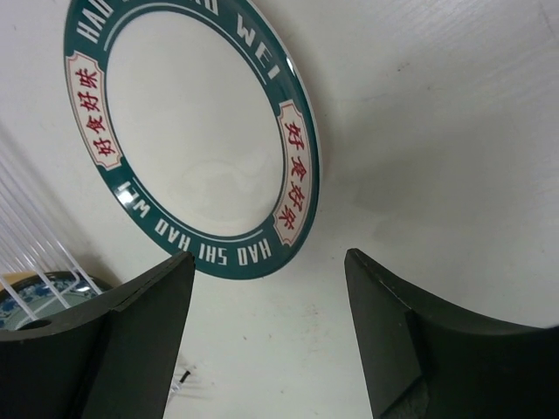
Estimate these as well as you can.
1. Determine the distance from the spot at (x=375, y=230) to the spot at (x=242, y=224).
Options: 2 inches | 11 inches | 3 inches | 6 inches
3 inches
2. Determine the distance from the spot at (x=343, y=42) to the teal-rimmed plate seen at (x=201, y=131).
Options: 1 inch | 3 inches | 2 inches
3 inches
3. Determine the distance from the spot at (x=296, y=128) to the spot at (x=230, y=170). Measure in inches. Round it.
2 inches
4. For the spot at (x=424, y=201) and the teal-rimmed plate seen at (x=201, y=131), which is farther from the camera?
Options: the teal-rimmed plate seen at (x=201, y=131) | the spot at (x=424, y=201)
the teal-rimmed plate seen at (x=201, y=131)
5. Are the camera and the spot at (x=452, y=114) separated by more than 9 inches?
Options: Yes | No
No
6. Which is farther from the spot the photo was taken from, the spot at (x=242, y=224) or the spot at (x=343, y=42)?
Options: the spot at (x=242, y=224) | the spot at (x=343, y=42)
the spot at (x=242, y=224)
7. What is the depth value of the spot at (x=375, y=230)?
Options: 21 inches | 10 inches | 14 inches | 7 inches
7 inches
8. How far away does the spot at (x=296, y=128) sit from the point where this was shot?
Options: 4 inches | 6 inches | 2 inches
6 inches
